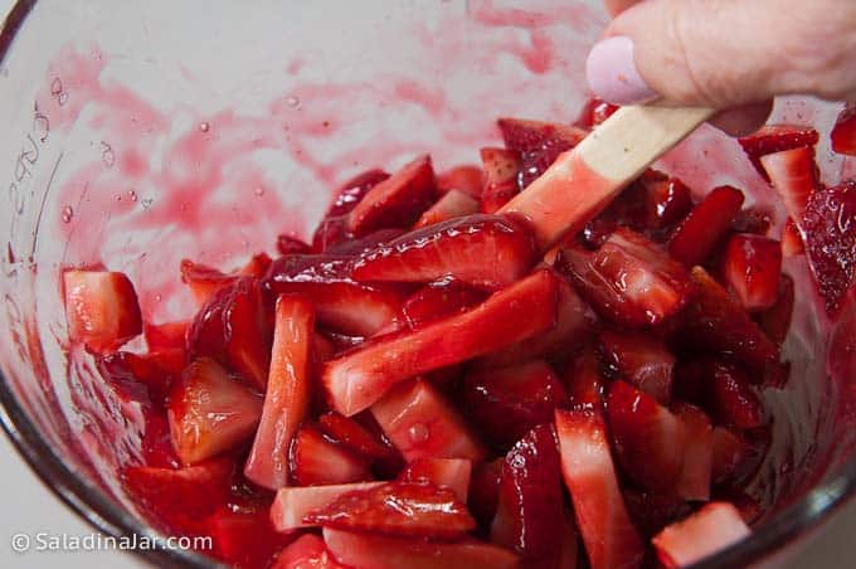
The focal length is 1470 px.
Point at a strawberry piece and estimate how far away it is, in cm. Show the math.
Location: (441, 341)
Edge pixels: (327, 389), (557, 293)
Apparent size = √((557 − 327)² + (389 − 293)²) = 249 px
Physical size ≈ 4.2 cm
Depth = focal length × physical size / apparent size = 1470 × 4.2 / 249 = 24.8 cm
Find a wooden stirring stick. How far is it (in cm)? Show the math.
Location: (601, 169)
Edge pixels: (530, 219), (709, 108)
Apparent size = √((709 − 530)² + (219 − 108)²) = 211 px
Physical size ≈ 3.6 cm
Depth = focal length × physical size / apparent size = 1470 × 3.6 / 211 = 25.1 cm
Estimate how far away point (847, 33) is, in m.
0.203
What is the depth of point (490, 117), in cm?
32.9
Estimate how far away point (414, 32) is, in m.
0.317
